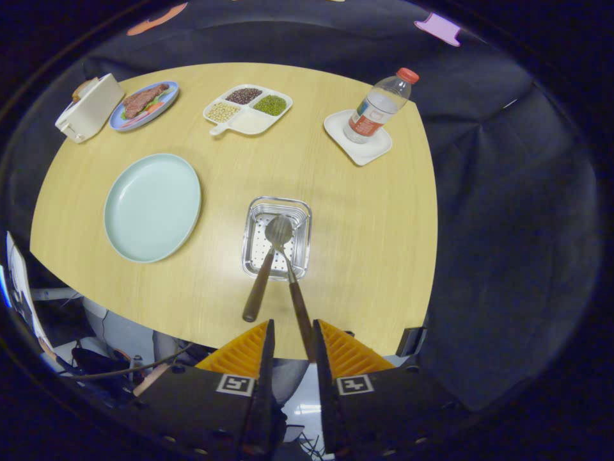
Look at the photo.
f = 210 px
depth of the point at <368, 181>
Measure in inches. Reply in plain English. It's 15.0 inches away.
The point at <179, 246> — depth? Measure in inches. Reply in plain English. The depth is 10.6 inches.
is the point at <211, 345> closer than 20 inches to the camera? Yes
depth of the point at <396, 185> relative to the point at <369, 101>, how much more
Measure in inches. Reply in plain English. My estimate is 5.2 inches.
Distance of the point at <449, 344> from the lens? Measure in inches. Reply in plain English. Roughly 20.3 inches from the viewpoint.
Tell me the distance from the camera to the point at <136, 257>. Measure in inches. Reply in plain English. Looks like 10.1 inches.
